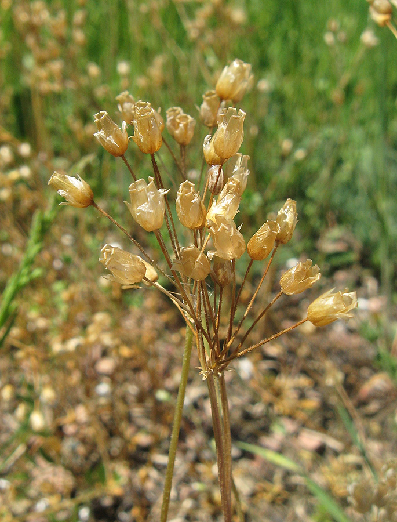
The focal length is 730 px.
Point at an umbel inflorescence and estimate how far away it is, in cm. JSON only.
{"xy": [201, 219], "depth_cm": 8.2}
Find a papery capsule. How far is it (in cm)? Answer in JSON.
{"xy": [229, 133], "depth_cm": 8.4}
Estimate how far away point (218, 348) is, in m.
0.082
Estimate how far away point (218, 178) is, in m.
0.087
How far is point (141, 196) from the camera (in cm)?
8.3
